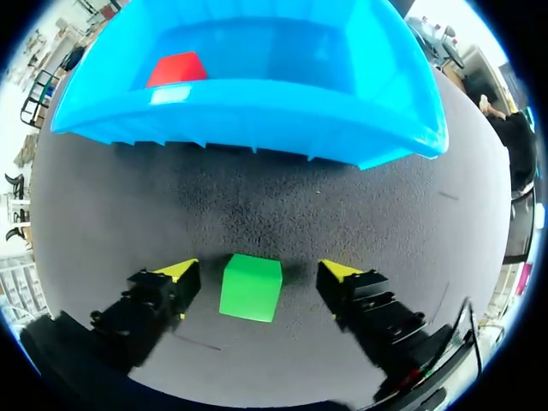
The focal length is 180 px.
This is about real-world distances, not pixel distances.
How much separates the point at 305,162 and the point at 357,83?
0.266 ft

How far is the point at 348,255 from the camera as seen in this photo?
4.29 inches

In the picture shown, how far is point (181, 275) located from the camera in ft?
0.253

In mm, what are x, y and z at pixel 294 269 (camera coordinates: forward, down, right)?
(111, 45, 19)

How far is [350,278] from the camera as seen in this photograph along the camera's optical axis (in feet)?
0.231

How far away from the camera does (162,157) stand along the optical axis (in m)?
0.119

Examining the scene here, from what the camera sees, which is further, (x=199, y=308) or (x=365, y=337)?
(x=199, y=308)

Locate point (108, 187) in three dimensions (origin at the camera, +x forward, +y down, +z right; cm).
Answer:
(12.3, -1.2, -14.6)

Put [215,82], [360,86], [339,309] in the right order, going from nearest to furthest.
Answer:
[215,82], [339,309], [360,86]

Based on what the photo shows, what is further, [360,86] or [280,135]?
[360,86]

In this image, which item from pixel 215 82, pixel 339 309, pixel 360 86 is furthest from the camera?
pixel 360 86

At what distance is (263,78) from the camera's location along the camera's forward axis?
0.113 m

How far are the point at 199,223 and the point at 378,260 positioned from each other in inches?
5.12

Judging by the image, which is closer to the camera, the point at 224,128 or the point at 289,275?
the point at 224,128

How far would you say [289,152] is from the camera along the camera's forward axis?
112 mm

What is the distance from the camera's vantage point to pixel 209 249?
0.380 ft

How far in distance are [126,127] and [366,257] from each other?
17.6 cm

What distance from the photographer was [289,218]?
11.2cm

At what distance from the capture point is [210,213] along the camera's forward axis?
0.116 metres

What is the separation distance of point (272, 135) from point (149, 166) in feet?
0.332

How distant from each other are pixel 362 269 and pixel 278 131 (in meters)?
0.107

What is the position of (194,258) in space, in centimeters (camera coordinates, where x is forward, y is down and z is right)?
(11.7, 4.1, -4.9)

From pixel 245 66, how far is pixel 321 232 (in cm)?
13.6
